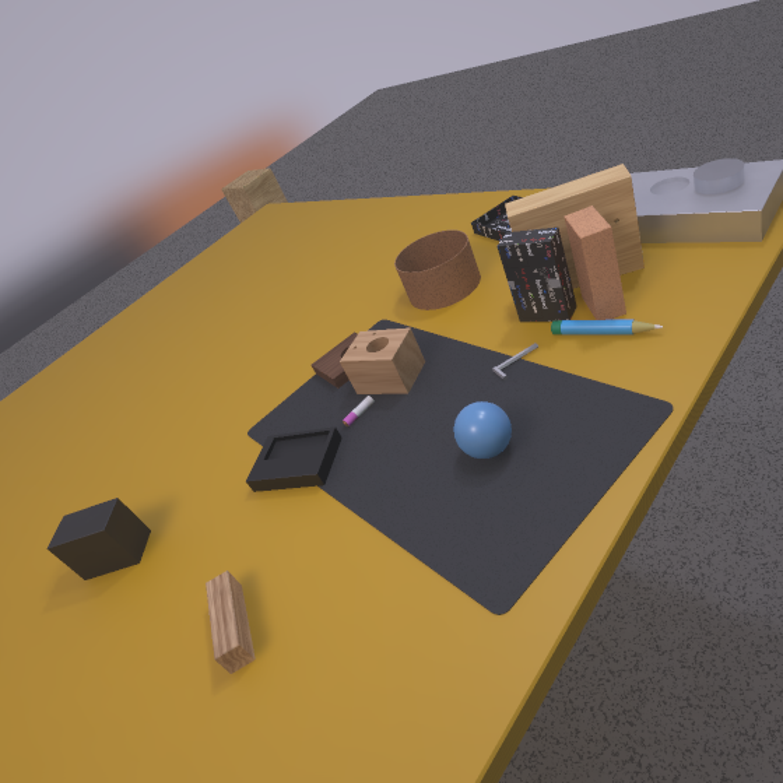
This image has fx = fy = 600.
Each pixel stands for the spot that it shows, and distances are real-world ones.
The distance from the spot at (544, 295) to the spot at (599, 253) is 8 cm.
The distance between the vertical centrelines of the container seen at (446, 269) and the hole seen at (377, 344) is 19 cm.
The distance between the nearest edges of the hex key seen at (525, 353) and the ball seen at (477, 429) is 8 cm.
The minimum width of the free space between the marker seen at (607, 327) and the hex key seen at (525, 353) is 2 cm.
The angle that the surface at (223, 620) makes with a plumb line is 90°.
